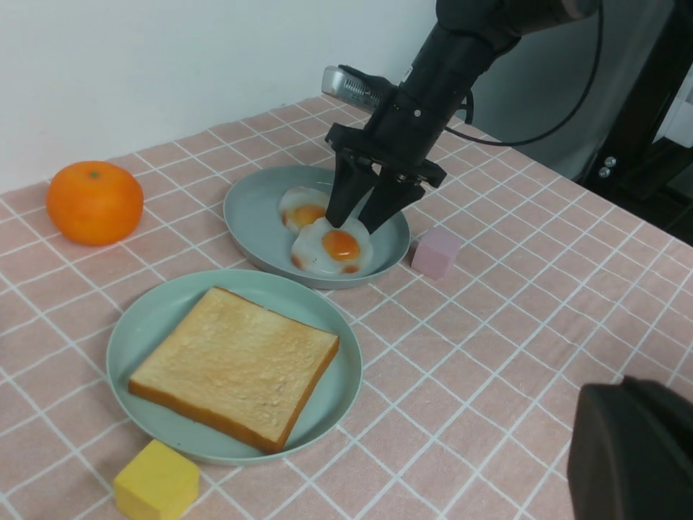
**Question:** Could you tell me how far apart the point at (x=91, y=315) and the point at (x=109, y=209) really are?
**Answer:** approx 9.0 cm

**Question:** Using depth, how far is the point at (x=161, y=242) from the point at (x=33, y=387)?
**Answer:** Approximately 18.6 cm.

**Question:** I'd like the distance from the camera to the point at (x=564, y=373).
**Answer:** Approximately 58.1 cm.

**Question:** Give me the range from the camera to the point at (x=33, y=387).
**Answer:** That's 46.9 cm.

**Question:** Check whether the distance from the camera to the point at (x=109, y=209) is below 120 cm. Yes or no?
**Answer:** Yes

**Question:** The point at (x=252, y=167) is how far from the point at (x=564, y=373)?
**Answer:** It comes to 40.0 cm.

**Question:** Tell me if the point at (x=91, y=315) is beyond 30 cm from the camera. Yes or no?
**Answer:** Yes

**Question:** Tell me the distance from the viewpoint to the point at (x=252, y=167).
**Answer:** The camera is 74.3 cm from the point at (x=252, y=167).

